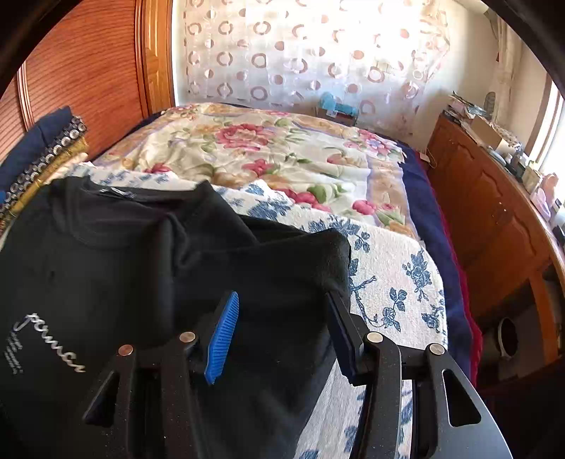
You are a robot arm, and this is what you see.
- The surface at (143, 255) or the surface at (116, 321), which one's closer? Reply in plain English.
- The surface at (116, 321) is nearer the lens.
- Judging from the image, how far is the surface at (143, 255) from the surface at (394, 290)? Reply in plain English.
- That's roughly 0.19 metres.
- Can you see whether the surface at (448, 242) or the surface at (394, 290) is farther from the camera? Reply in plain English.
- My answer is the surface at (448, 242).
